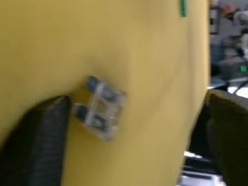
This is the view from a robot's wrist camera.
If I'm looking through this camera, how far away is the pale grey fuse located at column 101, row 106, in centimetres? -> 9.7 cm
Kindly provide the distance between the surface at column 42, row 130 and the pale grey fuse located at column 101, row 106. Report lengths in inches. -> 1.2 in
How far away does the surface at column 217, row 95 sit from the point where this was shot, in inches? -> 3.7 in
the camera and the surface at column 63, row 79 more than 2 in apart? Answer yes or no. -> Yes
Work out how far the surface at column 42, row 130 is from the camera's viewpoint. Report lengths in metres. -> 0.071 m
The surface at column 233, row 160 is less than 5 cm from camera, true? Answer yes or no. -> No
